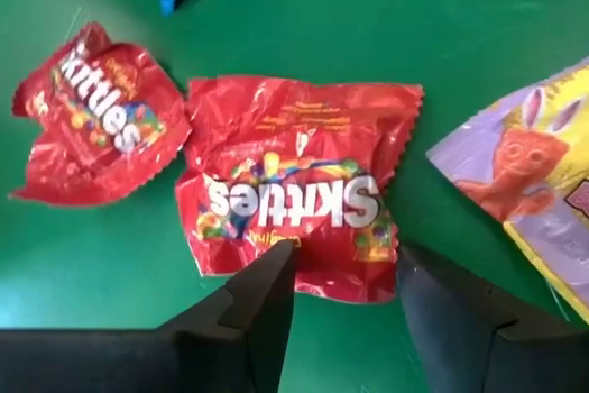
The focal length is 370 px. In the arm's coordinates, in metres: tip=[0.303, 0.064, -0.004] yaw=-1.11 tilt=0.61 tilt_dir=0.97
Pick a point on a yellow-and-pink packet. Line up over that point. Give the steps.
Yellow-and-pink packet: pixel (586, 181)
Going straight down, the gripper lands at: (351, 257)
Error right in the picture ≈ 0.061 m
Error up in the picture ≈ 0.018 m
Picture right, in the arm's axes = (cos(yaw), sin(yaw)) = (cos(-1.11), sin(-1.11)) = (0.445, -0.896)
Picture up, in the arm's axes = (-sin(yaw), cos(yaw)) = (0.896, 0.445)
Move = error right × picture right + error up × picture up = 0.061 × (0.445, -0.896) + 0.018 × (0.896, 0.445) = (0.043, -0.047) m
New position = tip + move = (0.303, 0.064) + (0.043, -0.047) = (0.346, 0.017) m
Length of the move = √(0.043² + (-0.047)²) = 0.064 m
Lined up to begin with (within 0.02 m)? 0.064 ≥ 0.02, so no
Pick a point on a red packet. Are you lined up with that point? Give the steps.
Red packet: pixel (338, 274)
Going straight down, the gripper lands at: (351, 257)
Error right in the picture ≈ -0.004 m
Error up in the picture ≈ -0.005 m
Picture right, in the arm's axes = (cos(yaw), sin(yaw)) = (cos(-1.11), sin(-1.11)) = (0.445, -0.896)
Picture up, in the arm's axes = (-sin(yaw), cos(yaw)) = (0.896, 0.445)
Move = error right × picture right + error up × picture up = -0.004 × (0.445, -0.896) + (-0.005) × (0.896, 0.445) = (-0.006, 0.001) m
New position = tip + move = (0.303, 0.064) + (-0.006, 0.001) = (0.297, 0.065) m
Length of the move = √((-0.006)² + 0.001²) = 0.006 m
Lined up (within 0.02 m)? 0.006 < 0.02, so yes
